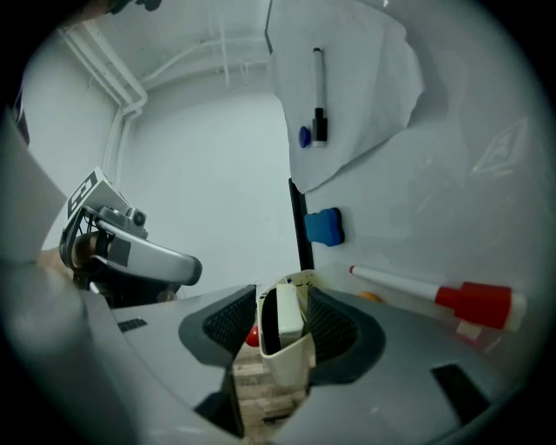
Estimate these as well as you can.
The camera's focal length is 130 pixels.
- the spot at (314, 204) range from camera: 183 mm.
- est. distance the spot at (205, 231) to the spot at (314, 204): 1448 mm.
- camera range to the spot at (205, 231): 1339 mm.
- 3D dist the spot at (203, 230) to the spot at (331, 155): 1514 mm.
